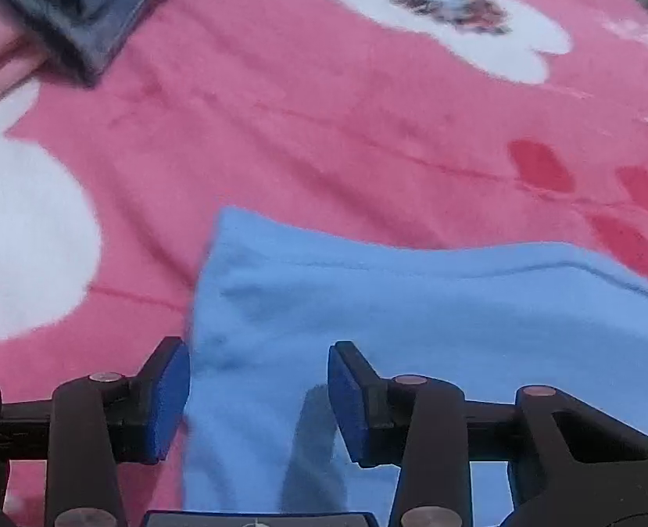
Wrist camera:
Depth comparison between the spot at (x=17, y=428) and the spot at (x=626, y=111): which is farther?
The spot at (x=626, y=111).
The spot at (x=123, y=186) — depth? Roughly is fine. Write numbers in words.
Twenty-one centimetres.
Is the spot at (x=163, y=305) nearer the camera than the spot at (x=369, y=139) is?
Yep.
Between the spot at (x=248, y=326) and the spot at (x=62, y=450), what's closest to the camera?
The spot at (x=62, y=450).
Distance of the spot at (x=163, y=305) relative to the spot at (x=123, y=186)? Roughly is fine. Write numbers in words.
Six centimetres.
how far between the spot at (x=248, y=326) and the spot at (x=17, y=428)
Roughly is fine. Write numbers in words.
Ten centimetres.
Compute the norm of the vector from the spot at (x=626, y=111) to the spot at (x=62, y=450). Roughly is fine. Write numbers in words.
Forty-six centimetres.
